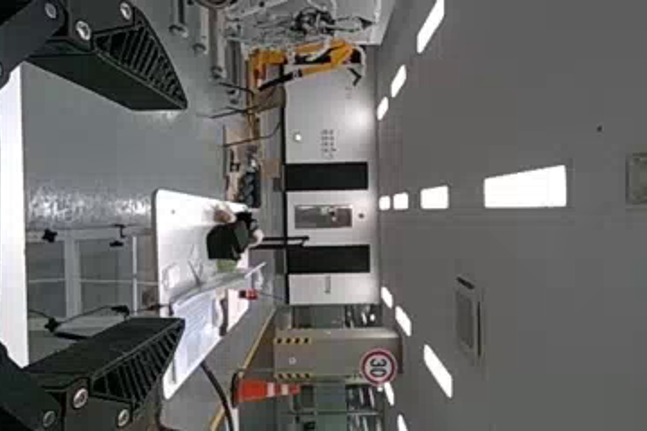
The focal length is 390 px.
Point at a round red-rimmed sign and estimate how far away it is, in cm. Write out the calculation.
Pixel: (380, 361)
Edge pixels: (360, 367), (396, 367)
Apparent size = 396 - 360 = 36 px
Physical size: about 47.3 cm
Distance from the camera = focal length * physical size / apparent size = 390 * 47.3 / 36 = 512.4 cm
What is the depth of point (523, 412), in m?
3.036
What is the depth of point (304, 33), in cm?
391.1
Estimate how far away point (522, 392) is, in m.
3.048
